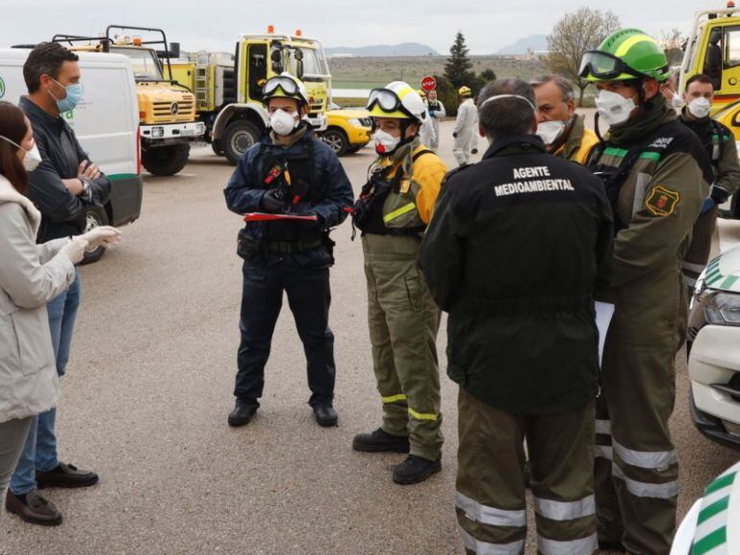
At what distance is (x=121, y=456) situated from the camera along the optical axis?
15.1 feet

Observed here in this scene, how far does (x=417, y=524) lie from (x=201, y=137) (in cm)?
1546

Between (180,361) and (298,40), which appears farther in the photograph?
(298,40)

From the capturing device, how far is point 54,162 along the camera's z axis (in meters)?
4.17

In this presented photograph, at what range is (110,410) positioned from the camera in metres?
5.29

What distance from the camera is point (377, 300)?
438cm

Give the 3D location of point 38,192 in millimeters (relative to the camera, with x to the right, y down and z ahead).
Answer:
(-1432, -367, 3996)

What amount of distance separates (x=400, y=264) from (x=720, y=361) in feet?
4.88

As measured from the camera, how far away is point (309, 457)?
454cm

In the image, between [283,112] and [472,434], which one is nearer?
[472,434]

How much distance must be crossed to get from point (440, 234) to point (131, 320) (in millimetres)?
5036

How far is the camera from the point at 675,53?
23.2 meters

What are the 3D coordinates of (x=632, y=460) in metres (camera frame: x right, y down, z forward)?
(0.95, 0.66, 3.21)

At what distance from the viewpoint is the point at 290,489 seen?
13.7ft

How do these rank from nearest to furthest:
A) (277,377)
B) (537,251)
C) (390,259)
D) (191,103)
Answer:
(537,251) → (390,259) → (277,377) → (191,103)

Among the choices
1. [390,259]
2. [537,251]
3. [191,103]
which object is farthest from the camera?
[191,103]

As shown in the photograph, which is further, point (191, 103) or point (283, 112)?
point (191, 103)

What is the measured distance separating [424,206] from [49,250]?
5.27 feet

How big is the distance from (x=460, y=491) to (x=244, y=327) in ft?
7.31

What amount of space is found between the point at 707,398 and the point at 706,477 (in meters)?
0.54

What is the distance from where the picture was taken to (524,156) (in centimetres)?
271

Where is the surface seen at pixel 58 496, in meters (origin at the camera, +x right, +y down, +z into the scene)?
(-1.41, 0.99, 4.16)

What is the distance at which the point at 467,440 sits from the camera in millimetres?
2883
